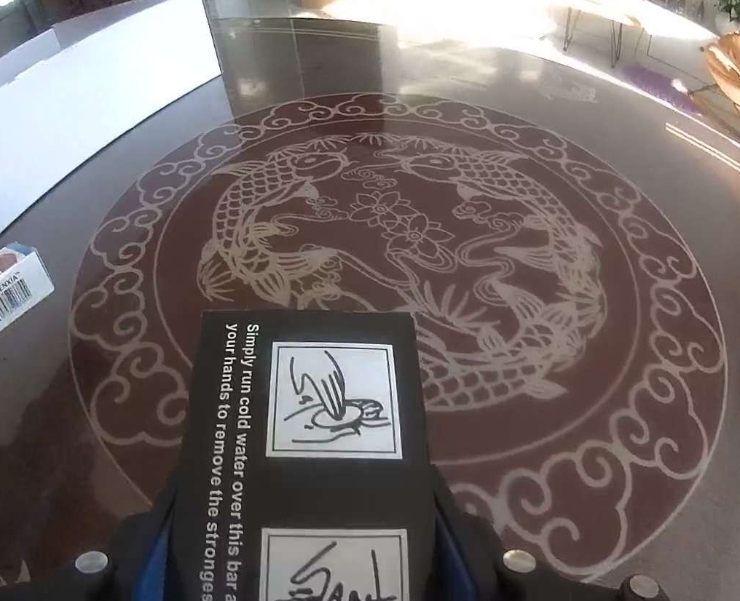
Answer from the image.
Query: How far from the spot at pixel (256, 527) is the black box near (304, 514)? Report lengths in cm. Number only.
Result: 1.1
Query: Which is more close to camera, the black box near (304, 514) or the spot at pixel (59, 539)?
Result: black box near (304, 514)
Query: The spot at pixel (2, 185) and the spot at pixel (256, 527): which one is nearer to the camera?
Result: spot at pixel (256, 527)
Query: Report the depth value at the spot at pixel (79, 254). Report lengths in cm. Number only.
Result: 22.0
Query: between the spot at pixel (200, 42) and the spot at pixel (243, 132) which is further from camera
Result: spot at pixel (200, 42)
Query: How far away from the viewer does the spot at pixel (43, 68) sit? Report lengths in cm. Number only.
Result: 23.2
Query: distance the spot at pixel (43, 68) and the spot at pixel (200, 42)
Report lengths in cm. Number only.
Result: 15.8
